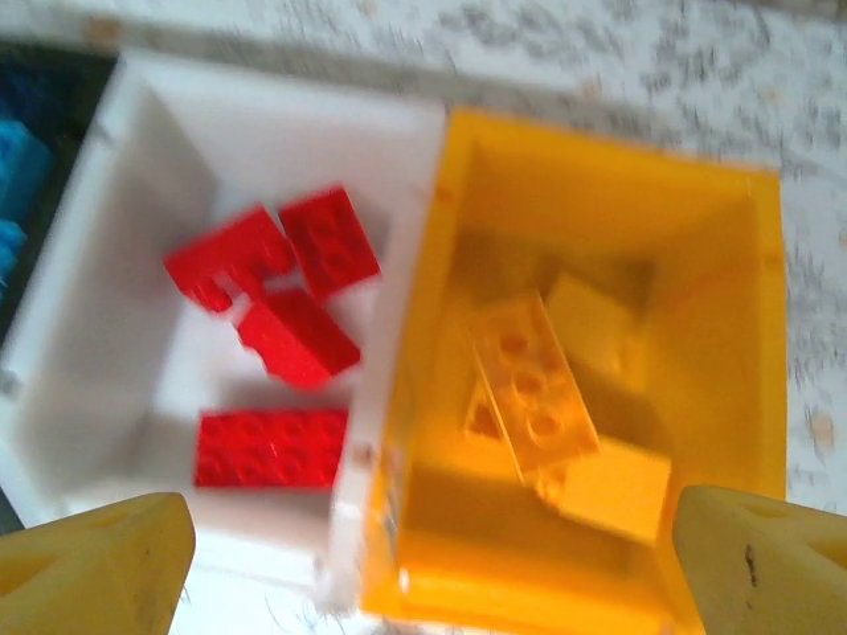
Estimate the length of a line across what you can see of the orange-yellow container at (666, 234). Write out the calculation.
Actual size ≈ 12.4 cm
Opposite edges: (399, 358), (784, 429)
Size in pixels = √((784 − 399)² + (429 − 358)²) = 391 px
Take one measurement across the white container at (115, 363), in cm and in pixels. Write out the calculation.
Actual size ≈ 12.0 cm
Opposite edges: (33, 276), (394, 352)
Size in pixels = √((394 − 33)² + (352 − 276)²) = 369 px
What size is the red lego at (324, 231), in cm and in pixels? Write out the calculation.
Actual size ≈ 4.4 cm
Opposite edges: (310, 197), (347, 285)
Size in pixels = √((347 − 310)² + (285 − 197)²) = 95 px
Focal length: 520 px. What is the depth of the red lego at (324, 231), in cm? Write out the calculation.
Depth = focal length × actual size ÷ size in pixels = 520 × 4.4 ÷ 95 = 24.1 cm
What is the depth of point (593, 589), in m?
0.19
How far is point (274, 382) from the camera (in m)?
0.23
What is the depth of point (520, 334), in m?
0.20
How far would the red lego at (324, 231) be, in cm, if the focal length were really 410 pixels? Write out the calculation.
Depth = focal length × actual size ÷ size in pixels = 410 × 4.4 ÷ 95 = 19.0 cm
